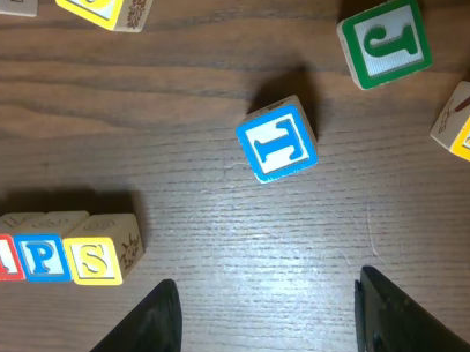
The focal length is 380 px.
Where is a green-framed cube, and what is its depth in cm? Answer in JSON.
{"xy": [382, 37], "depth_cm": 15.1}
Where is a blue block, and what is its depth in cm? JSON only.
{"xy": [42, 253], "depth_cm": 20.7}
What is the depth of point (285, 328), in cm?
23.8
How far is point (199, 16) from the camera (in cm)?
18.7
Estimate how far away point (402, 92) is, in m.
0.185
